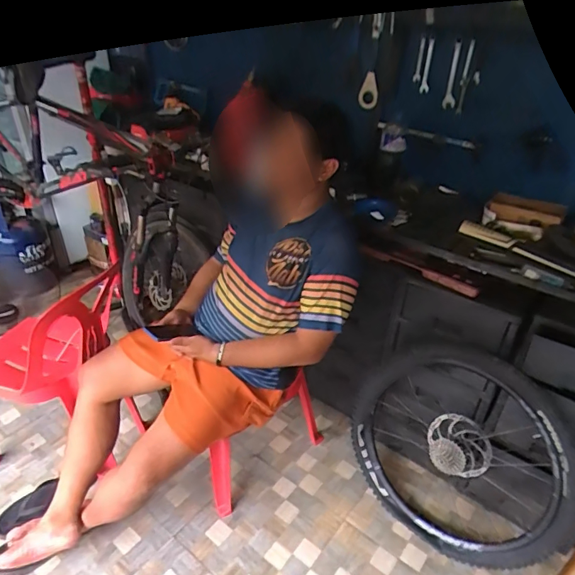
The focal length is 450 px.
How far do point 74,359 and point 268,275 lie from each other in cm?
87.4

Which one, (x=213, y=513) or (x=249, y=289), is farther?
(x=213, y=513)

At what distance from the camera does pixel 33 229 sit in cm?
225.8

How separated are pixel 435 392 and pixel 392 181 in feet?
2.407

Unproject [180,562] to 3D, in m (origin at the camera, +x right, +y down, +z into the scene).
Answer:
(-0.322, 0.827, 1.343)

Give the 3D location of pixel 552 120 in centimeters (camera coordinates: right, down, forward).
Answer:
(80.0, -50.5, 135.2)

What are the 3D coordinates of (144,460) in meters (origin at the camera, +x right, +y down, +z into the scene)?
(-0.354, 0.429, 1.105)

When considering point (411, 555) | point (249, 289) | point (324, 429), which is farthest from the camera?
point (324, 429)

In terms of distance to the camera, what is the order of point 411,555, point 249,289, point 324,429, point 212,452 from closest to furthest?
point 249,289, point 411,555, point 212,452, point 324,429

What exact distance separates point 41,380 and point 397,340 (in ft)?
3.647

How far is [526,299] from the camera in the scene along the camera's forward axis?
4.426ft

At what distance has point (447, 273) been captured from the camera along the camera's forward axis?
1.385m

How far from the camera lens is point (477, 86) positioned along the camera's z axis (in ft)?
4.677

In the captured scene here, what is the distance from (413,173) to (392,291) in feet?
1.392

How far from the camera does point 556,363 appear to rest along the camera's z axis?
3.942 ft

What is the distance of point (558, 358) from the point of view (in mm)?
1199

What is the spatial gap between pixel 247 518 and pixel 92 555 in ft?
1.566

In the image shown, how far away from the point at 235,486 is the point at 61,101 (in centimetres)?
133.2

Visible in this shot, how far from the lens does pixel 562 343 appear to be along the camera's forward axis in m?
1.207

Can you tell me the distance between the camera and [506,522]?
59.22 inches

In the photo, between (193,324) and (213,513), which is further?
(213,513)

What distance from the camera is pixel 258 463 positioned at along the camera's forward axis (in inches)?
64.05

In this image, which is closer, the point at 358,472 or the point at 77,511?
the point at 77,511
